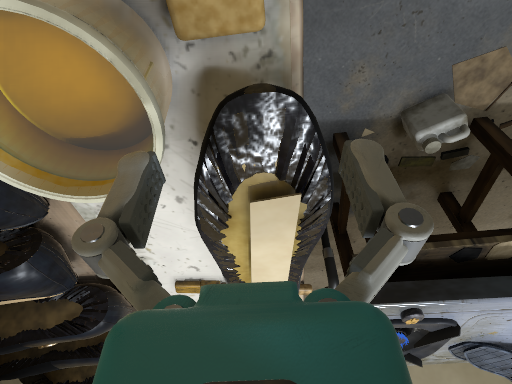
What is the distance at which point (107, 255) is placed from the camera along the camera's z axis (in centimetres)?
8.4

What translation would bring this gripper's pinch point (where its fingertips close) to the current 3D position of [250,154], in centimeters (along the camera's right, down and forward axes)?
(-0.1, -0.7, 3.7)

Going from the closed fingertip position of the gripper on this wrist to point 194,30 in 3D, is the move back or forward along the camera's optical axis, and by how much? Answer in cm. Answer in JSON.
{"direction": "forward", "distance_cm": 4.3}

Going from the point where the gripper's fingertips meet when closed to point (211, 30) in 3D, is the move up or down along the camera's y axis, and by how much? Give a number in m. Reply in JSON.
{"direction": "up", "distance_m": 0.073}

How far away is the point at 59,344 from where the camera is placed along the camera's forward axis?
1.410 feet

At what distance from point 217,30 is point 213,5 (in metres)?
0.01

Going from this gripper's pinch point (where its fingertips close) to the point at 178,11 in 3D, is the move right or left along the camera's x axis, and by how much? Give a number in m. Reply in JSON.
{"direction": "left", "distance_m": 0.037}

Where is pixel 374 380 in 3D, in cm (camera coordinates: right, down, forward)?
(1.9, 3.1, 5.0)

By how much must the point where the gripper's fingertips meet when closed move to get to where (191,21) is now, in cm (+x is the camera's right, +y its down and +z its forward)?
(-3.1, -7.6, 3.9)

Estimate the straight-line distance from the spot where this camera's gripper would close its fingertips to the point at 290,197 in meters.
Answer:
0.05

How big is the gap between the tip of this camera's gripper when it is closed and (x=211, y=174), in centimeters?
4.8

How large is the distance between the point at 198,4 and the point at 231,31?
0.067 ft

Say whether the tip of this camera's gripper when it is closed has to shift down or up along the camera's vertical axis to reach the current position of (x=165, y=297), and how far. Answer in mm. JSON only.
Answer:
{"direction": "down", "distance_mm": 40}

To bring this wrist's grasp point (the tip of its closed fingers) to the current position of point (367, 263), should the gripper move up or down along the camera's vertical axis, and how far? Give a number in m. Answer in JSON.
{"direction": "down", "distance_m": 0.031}

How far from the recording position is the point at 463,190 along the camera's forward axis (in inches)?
41.30

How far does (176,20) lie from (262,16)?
0.04 m

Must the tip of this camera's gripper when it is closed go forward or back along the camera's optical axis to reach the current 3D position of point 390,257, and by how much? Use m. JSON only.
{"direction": "back", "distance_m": 0.039}

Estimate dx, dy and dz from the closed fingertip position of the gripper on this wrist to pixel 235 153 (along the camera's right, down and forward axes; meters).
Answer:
(-0.008, -0.007, 0.037)

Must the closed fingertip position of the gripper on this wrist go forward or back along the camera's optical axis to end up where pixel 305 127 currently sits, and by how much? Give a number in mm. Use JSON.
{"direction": "forward", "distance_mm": 29}

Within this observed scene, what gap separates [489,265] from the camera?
599 millimetres
